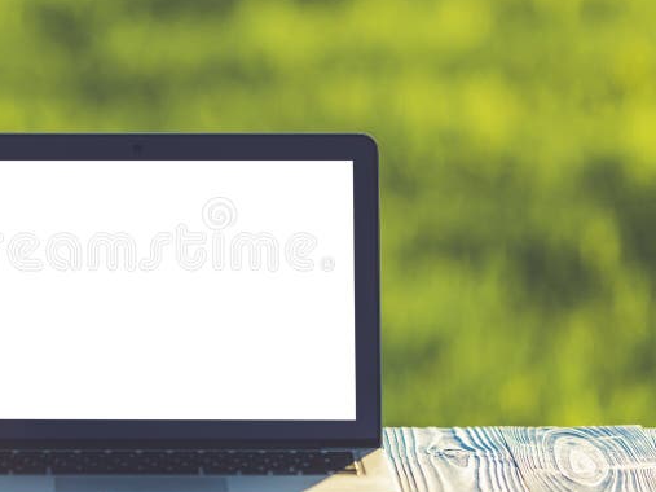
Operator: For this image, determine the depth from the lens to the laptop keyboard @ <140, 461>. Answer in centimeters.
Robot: ~104.2 cm
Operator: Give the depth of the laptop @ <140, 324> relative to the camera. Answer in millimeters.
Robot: ~1067 mm
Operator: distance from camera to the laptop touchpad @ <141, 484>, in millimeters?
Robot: ~1020 mm
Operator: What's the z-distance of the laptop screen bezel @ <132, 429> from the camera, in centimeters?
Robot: ~105.7 cm
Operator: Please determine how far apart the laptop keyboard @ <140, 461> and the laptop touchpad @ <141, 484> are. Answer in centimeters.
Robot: ~2.5 cm
